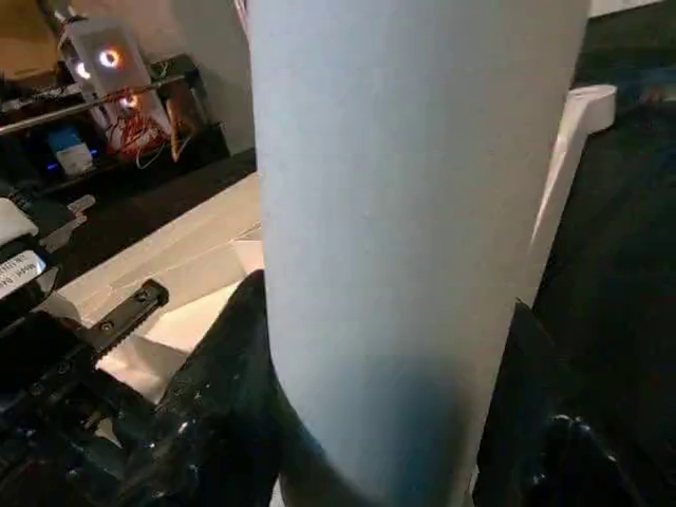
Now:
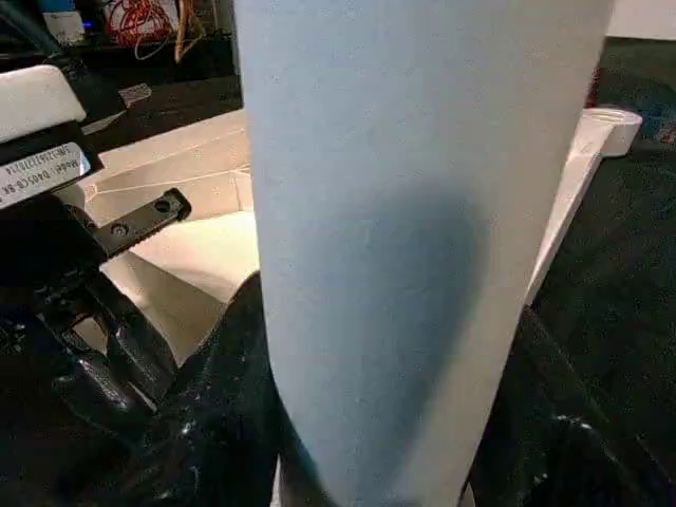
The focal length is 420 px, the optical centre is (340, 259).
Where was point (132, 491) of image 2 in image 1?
on the gripper
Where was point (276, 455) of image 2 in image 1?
on the gripper
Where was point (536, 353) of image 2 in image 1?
on the gripper
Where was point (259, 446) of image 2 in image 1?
on the gripper
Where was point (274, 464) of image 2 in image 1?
on the gripper
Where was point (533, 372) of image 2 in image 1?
on the gripper
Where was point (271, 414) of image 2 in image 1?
on the gripper
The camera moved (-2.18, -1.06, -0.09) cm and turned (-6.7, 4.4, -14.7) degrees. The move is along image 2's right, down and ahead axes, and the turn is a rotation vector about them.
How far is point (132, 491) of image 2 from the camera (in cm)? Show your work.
Match in image 1: it moves with the camera, so can't triangulate
Depth ~ 5.0 cm
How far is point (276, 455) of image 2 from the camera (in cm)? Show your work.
Match in image 1: it moves with the camera, so can't triangulate
Depth ~ 7.4 cm
